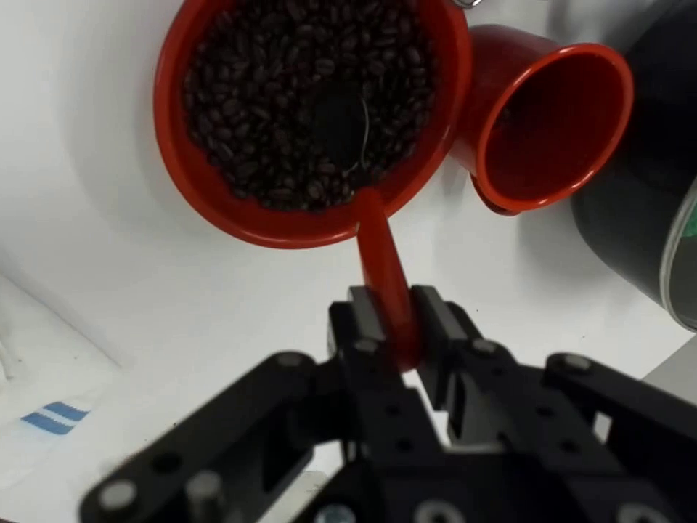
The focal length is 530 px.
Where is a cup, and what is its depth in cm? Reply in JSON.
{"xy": [555, 131], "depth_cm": 31.6}
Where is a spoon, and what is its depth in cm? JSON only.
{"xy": [379, 242], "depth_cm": 17.8}
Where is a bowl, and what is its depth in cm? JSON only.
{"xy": [167, 120], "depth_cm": 25.1}
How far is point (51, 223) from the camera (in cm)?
31.3
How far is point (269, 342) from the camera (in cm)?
41.9
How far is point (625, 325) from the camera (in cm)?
55.1
